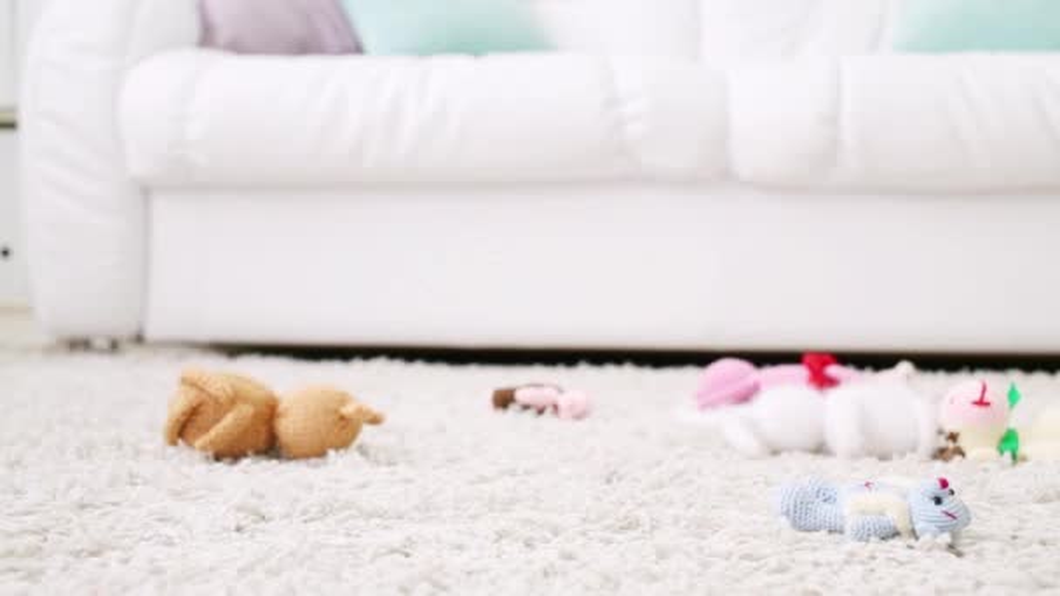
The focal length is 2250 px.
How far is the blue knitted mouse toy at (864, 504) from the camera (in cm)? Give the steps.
Opposite edges: (780, 509), (969, 509)
Physical span ≈ 16.9 cm
Span in pixels = 969 - 780 = 189 px
Depth = focal length · physical span / span in pixels = 2250 · 16.9 / 189 = 201.2 cm
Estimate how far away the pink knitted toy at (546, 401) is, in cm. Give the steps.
Opposite edges: (491, 392), (591, 406)
Physical span ≈ 11.9 cm
Span in pixels = √((591 - 491)² + (406 - 392)²) = 101 px
Depth = focal length · physical span / span in pixels = 2250 · 11.9 / 101 = 265.1 cm
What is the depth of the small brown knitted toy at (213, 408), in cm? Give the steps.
Opposite edges: (166, 415), (276, 414)
Physical span ≈ 11.9 cm
Span in pixels = √((276 - 166)² + (415 - 414)²) = 110 px
Depth = focal length · physical span / span in pixels = 2250 · 11.9 / 110 = 243.4 cm
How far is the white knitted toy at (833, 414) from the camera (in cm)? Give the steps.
Opposite edges: (722, 430), (934, 408)
Physical span ≈ 23.6 cm
Span in pixels = √((934 - 722)² + (430 - 408)²) = 213 px
Depth = focal length · physical span / span in pixels = 2250 · 23.6 / 213 = 249.3 cm
